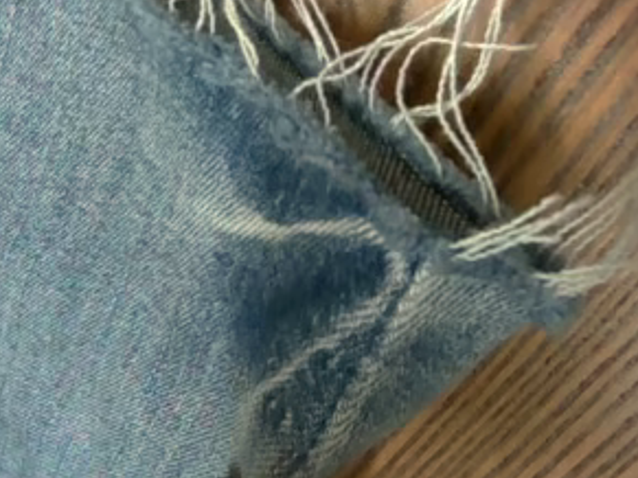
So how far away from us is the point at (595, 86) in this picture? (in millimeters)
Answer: 97 millimeters
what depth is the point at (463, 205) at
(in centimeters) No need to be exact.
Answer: 11 centimeters
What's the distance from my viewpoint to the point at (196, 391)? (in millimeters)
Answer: 129 millimeters
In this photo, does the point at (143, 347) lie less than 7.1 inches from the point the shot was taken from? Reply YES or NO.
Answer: YES
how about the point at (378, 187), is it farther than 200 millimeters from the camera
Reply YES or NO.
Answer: NO
